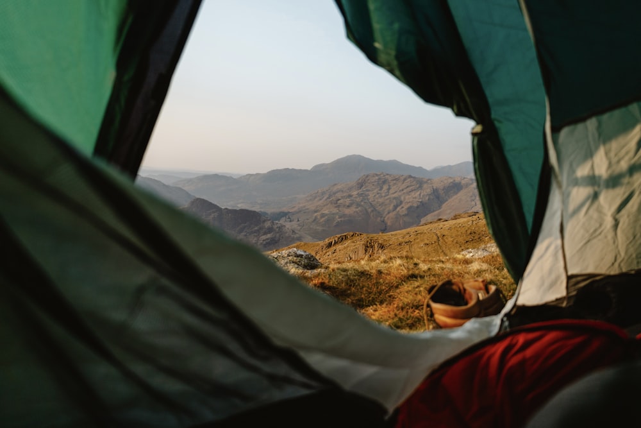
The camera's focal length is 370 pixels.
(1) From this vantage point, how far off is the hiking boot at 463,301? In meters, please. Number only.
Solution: 1.34
